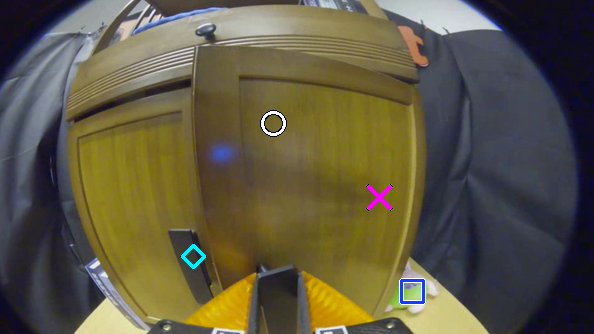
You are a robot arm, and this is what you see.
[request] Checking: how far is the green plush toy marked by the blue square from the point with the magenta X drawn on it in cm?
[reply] 42.5
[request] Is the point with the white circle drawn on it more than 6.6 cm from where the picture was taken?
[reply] Yes
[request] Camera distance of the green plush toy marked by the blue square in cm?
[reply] 37.8
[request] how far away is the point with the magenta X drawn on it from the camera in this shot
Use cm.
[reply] 21.9
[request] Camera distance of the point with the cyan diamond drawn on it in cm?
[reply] 18.7
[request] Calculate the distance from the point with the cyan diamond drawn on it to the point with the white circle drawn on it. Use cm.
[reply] 18.4
